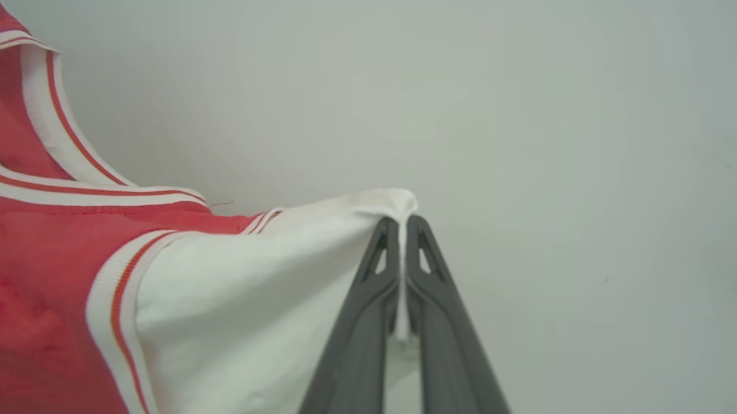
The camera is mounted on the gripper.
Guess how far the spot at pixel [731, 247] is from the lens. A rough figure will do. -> 313 millimetres
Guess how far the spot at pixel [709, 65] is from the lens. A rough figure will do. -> 283 millimetres
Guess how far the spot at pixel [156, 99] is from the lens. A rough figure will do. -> 416 millimetres
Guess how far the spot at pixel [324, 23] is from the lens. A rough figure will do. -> 355 millimetres
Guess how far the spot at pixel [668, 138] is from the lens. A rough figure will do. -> 306 millimetres
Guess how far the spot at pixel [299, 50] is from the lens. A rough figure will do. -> 367 millimetres
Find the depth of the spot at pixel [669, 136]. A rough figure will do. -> 305 millimetres
